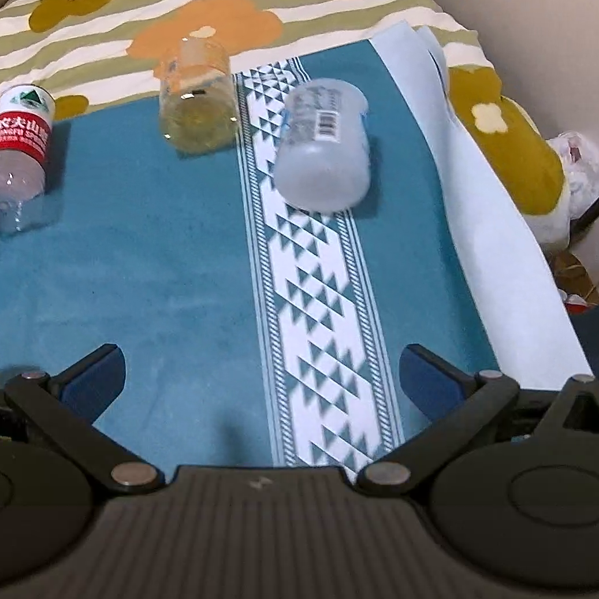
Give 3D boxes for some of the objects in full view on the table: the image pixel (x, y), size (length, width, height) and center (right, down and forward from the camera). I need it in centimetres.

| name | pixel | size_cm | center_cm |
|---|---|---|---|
| white plastic bottle | [322, 165] | [7.2, 5.7, 5.8] | [1.7, -9.6, 26.7] |

